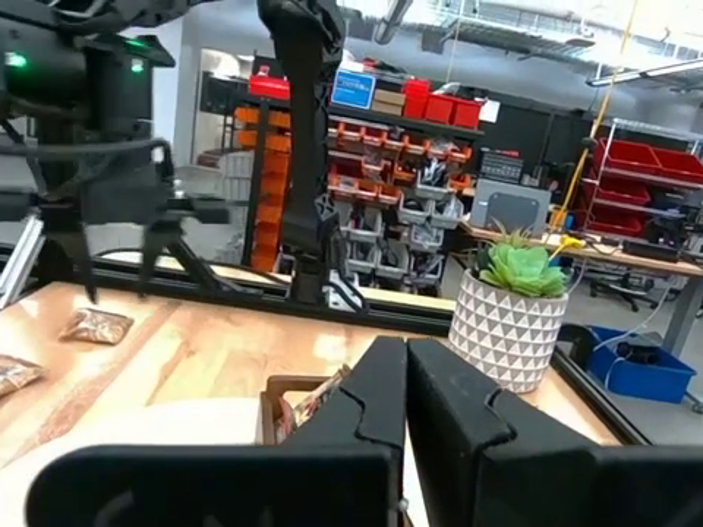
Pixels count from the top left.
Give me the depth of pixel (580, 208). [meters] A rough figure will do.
Approx. 3.6 m

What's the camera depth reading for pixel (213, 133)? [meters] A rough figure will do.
Approx. 4.8 m

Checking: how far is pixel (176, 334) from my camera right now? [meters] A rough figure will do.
Approx. 0.6 m

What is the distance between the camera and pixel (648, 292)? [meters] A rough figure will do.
Approx. 3.6 m

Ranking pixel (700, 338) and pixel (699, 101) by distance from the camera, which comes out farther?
Pixel (699, 101)

